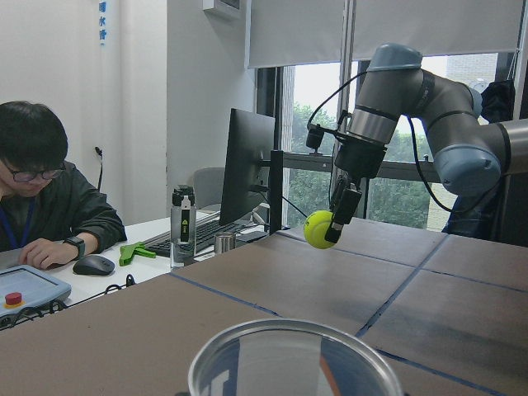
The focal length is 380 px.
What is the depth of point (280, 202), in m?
1.267
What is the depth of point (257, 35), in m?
2.817
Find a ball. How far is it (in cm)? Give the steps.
Position in the image: (318, 222)
Edges: (317, 211), (320, 248)
Apparent size = √((320 - 317)² + (248 - 211)²) = 37 px
Physical size ≈ 6.1 cm
Depth = focal length · physical size / apparent size = 380 · 6.1 / 37 = 62.6 cm
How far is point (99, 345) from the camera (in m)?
0.516
